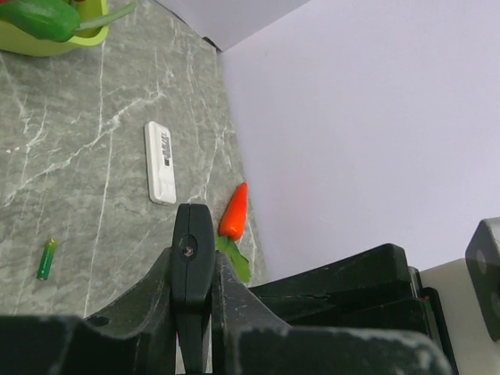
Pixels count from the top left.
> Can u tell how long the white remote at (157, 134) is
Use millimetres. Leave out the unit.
130
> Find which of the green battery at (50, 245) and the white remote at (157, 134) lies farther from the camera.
white remote
